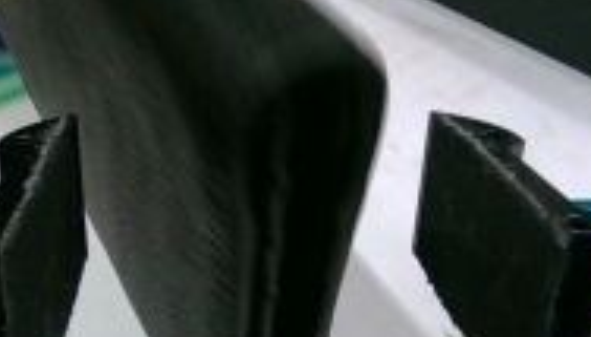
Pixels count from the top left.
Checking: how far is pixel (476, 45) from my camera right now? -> about 29.9 centimetres
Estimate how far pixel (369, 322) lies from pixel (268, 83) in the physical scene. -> about 13.2 centimetres
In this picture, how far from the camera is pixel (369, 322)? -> about 19.8 centimetres
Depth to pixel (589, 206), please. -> about 9.3 centimetres
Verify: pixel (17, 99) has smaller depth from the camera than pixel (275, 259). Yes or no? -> no
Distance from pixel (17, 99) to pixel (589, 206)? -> about 27.6 centimetres
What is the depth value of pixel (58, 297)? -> about 9.2 centimetres
